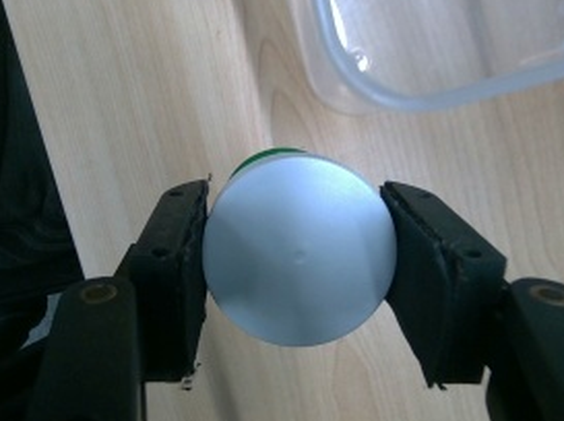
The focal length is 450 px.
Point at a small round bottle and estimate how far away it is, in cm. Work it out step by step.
Pixel: (298, 258)
Edge pixels: (299, 153), (299, 345)
Size in the image = 345 - 153 = 192 px
Physical size: about 3.9 cm
Depth = focal length * physical size / size in the image = 450 * 3.9 / 192 = 9.1 cm
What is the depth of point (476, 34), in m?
0.24
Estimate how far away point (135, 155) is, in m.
0.25
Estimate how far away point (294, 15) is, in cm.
24.4
